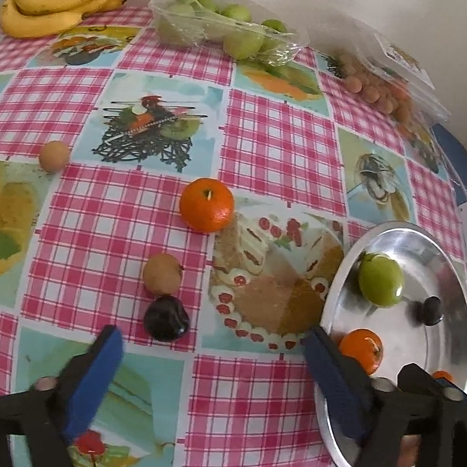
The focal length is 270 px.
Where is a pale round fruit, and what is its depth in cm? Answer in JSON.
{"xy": [54, 156], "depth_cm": 17.3}
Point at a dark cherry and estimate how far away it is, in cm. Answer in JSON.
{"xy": [165, 320], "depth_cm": 15.5}
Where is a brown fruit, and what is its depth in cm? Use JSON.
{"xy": [163, 270], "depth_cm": 16.3}
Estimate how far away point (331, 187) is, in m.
0.241
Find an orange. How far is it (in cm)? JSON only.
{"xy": [207, 200], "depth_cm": 17.3}
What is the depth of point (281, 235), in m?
0.211
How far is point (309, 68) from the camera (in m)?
0.309
